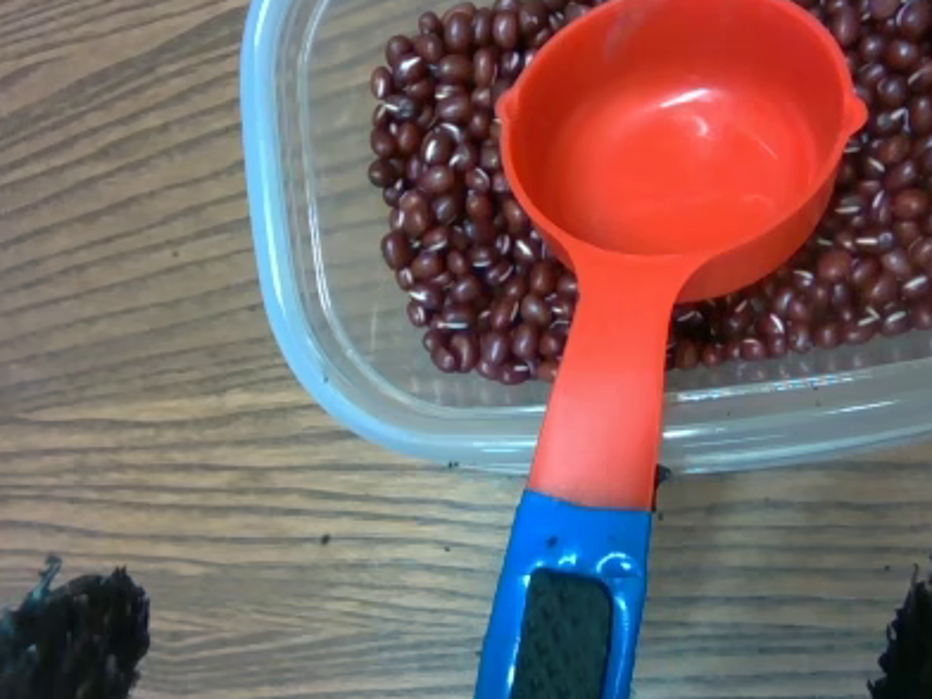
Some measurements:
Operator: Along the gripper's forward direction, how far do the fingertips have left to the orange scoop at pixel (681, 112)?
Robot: 103mm
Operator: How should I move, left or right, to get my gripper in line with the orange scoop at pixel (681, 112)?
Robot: right
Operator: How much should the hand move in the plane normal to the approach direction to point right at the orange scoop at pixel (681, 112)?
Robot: right: 34mm, up: 45mm
